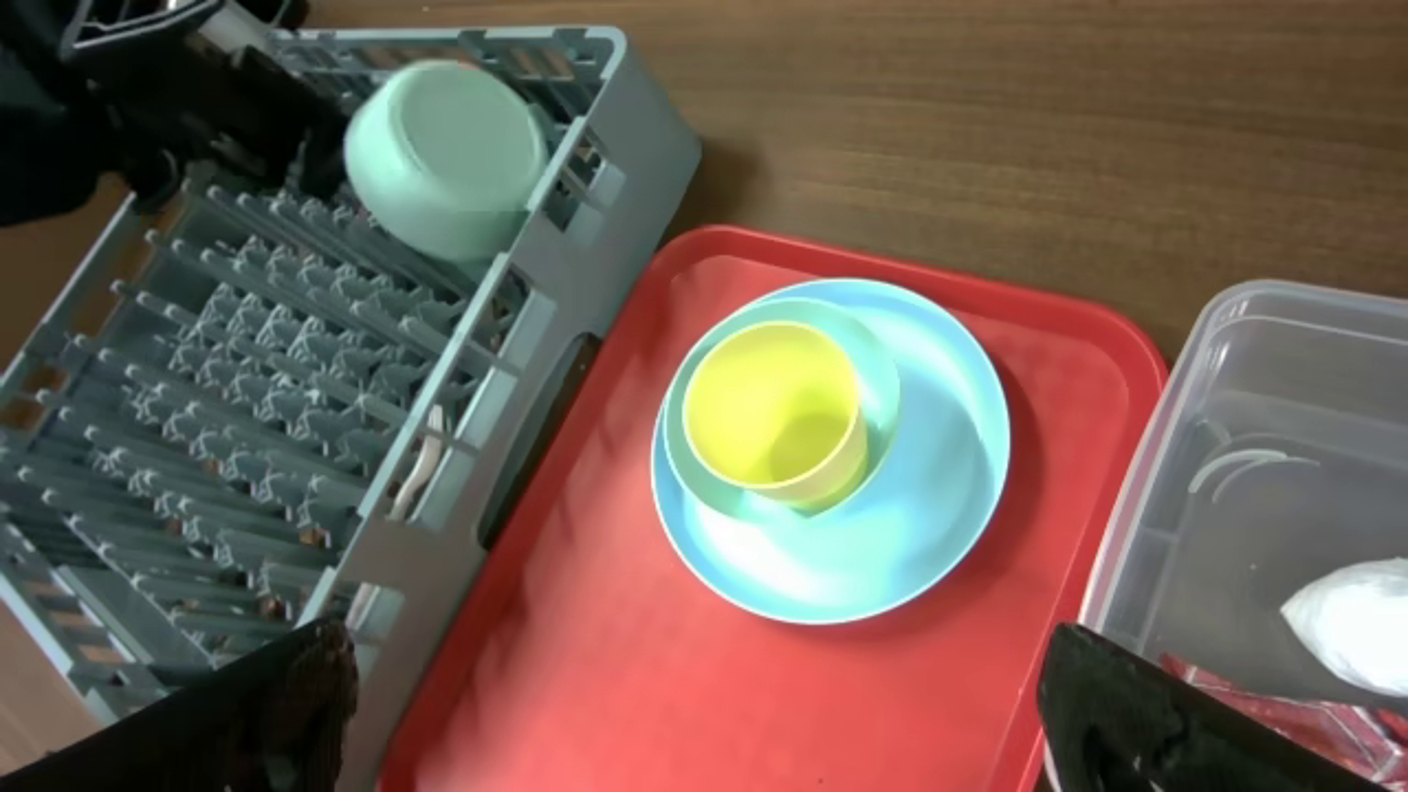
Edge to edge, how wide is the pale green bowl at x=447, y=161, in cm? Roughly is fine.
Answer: 11 centimetres
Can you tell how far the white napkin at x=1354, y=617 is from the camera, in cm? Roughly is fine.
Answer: 24 centimetres
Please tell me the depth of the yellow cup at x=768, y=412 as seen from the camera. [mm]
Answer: 352 millimetres
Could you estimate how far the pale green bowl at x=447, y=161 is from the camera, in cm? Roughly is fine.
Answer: 40 centimetres
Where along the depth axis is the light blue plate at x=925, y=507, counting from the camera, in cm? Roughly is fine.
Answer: 34 centimetres
